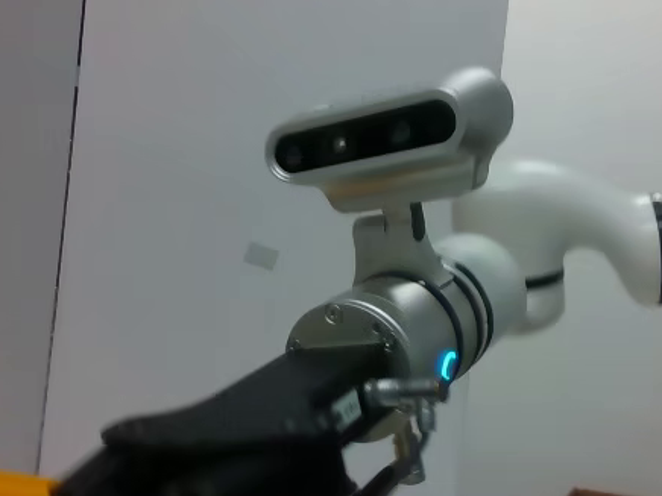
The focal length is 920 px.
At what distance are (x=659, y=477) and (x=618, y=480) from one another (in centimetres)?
10.5

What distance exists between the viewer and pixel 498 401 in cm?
259.0

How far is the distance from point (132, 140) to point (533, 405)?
192.9 centimetres

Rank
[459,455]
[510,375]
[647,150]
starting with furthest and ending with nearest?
[510,375]
[647,150]
[459,455]

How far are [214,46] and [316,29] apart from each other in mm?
98

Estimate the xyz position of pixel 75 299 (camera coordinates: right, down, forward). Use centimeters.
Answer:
(-24.7, 5.0, 88.7)

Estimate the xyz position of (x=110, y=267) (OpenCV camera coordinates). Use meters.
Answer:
(-0.212, 0.019, 0.884)

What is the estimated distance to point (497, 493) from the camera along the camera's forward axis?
257.2cm

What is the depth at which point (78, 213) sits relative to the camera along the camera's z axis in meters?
0.890

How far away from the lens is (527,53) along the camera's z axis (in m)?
2.335

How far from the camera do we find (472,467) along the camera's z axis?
258.6 cm

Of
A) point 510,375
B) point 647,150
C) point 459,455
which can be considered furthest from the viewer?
point 510,375

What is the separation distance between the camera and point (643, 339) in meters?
2.543

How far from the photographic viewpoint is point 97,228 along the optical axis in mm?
887

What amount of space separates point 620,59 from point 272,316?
1.708 metres

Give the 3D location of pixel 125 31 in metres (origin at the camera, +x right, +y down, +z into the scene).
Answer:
(-0.197, -0.207, 0.889)

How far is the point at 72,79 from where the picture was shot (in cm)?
87.8

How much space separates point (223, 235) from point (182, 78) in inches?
6.11

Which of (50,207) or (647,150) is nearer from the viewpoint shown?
(50,207)

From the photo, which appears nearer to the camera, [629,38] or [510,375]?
[629,38]

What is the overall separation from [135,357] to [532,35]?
1728mm

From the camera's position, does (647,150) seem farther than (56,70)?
Yes

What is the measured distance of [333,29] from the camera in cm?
86.1
